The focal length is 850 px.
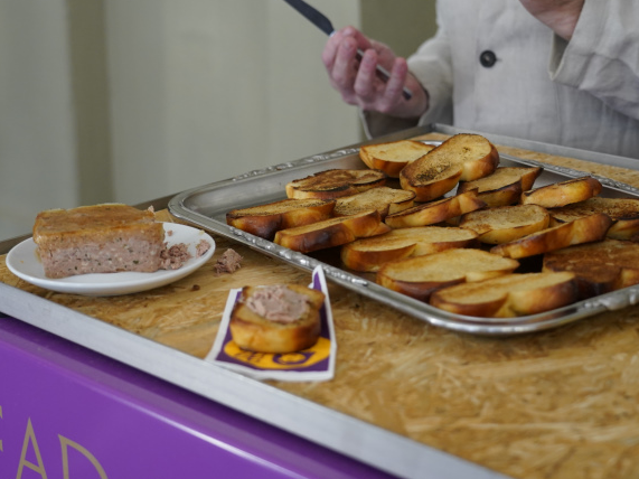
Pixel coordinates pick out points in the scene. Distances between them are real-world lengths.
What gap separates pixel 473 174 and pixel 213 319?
52 cm

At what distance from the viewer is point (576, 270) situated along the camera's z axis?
35.1 inches

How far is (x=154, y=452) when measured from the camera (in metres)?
0.78

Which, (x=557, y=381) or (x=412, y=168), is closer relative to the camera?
(x=557, y=381)

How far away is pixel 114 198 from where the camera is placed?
12.5ft

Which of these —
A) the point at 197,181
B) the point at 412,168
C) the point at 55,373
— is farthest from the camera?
the point at 197,181

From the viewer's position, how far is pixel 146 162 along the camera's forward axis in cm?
365

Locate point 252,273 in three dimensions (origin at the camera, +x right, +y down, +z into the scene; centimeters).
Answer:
(-8, 4, 102)

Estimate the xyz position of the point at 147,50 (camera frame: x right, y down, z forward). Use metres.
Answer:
(-0.71, -0.77, 3.46)

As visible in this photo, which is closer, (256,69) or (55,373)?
(55,373)

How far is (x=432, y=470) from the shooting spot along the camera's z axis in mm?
630

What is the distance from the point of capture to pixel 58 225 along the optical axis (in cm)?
98

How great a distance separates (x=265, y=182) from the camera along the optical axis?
1305 mm

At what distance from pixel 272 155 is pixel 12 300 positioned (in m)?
2.29

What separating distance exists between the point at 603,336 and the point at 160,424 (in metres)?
0.43

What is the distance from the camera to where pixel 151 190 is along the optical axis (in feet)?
12.1

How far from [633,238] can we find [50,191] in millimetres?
3057

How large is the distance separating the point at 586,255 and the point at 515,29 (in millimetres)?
913

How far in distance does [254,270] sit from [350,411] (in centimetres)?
36

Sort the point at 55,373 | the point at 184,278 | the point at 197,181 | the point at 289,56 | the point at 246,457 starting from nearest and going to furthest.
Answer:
the point at 246,457
the point at 55,373
the point at 184,278
the point at 289,56
the point at 197,181

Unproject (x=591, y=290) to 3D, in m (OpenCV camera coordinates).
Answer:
(0.27, 0.05, 0.86)

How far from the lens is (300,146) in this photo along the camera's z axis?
3032 mm

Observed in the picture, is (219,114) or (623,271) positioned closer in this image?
(623,271)
